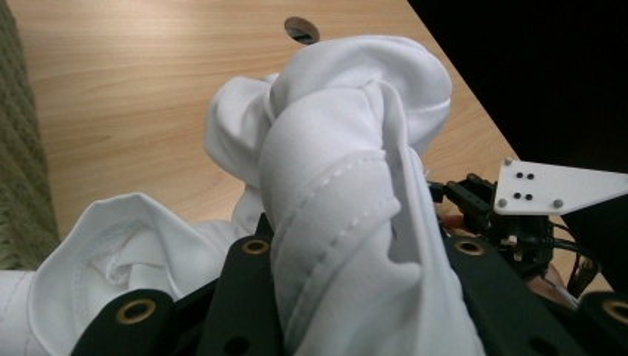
Operator: For this image, is the camera closer to the surface at (413, 205) or not, when compared with the surface at (197, 140)? Yes or no?
Robot: yes
Operator: Estimate the camera's range to the surface at (19, 223).
Robot: 143 millimetres
Operator: Taking depth into account, what's the distance between the surface at (436, 200) and the surface at (19, 223)?
Robot: 316 millimetres
Operator: Find the depth of the surface at (513, 157).
Robot: 475 millimetres
Operator: From where this photo was taken, how far away is the surface at (436, 200)?
Robot: 327 millimetres
Operator: Check whether the distance from the camera to the surface at (104, 34) is below 200 millimetres. Yes or no?
Robot: no
